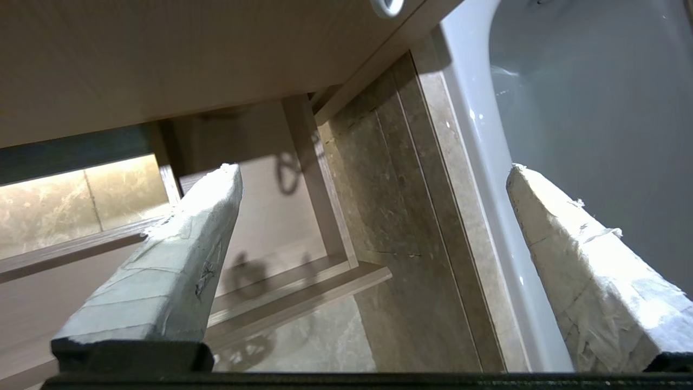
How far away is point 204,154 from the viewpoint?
63.7 cm

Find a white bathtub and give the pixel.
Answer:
(569, 108)

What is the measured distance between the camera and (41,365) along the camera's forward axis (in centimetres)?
49.6
